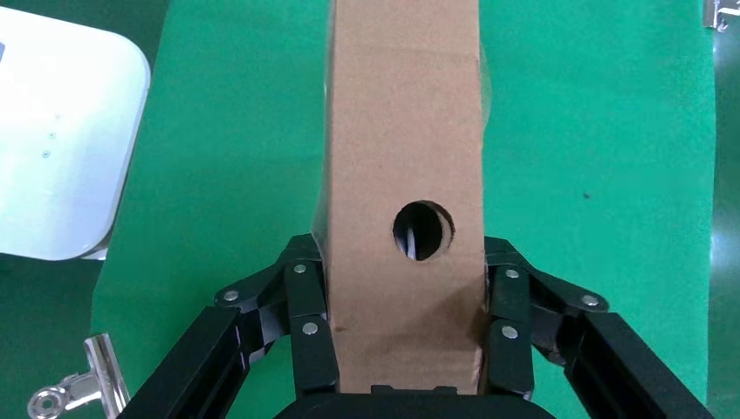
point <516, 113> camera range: 37.6cm.
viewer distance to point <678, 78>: 39.3cm.
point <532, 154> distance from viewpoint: 37.2cm.
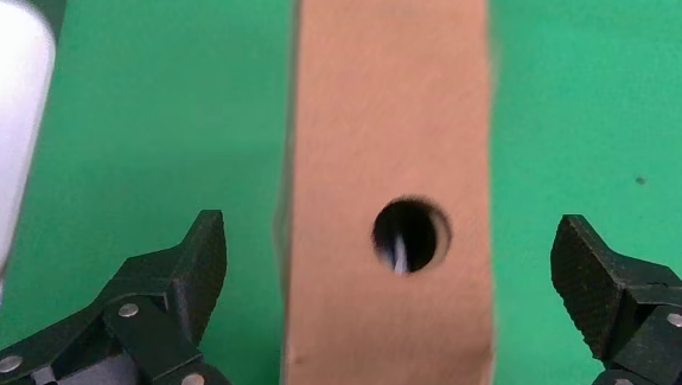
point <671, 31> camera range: 39.3cm.
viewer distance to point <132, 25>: 37.6cm.
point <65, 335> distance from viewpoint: 9.7cm.
